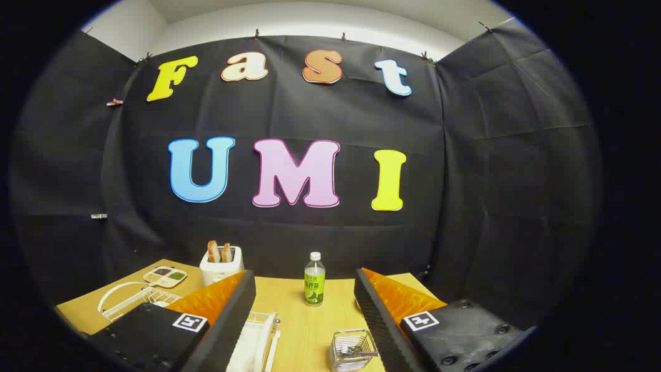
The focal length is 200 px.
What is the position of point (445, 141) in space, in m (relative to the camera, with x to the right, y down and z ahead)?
(0.620, -0.271, 0.946)

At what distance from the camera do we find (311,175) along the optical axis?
786 millimetres

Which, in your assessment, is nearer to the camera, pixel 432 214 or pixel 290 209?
pixel 290 209

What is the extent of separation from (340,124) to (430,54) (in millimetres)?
989

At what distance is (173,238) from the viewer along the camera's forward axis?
66.2 centimetres

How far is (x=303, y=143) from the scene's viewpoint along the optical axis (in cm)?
78.0

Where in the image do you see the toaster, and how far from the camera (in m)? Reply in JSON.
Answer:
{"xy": [221, 268], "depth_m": 0.447}

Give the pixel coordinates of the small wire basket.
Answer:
(350, 350)

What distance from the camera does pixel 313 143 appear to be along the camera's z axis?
0.79 m

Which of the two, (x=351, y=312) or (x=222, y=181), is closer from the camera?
(x=351, y=312)

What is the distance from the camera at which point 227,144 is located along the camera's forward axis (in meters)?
0.71

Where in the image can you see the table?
[303, 356]

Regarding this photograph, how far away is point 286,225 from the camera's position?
0.77 metres

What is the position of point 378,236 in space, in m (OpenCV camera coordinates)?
(0.213, 0.250, 0.856)

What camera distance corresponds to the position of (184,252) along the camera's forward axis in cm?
67.6

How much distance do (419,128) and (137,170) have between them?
135.1cm

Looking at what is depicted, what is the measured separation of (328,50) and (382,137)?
0.58m

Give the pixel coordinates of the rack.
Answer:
[268, 356]

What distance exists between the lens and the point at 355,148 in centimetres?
83.4

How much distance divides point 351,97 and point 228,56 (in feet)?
2.14

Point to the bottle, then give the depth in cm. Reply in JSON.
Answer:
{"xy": [313, 279], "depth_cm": 50.6}

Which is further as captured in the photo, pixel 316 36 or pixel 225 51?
pixel 316 36
